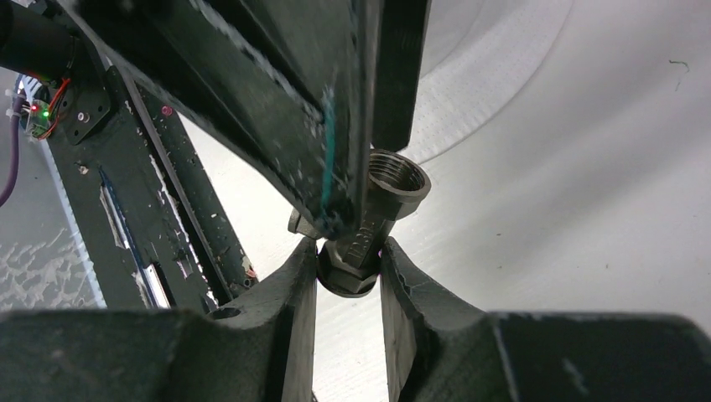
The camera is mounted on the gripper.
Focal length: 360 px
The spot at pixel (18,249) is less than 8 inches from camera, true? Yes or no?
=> no
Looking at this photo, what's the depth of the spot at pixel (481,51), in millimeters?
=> Measured from the camera, the spot at pixel (481,51) is 236 millimeters away.
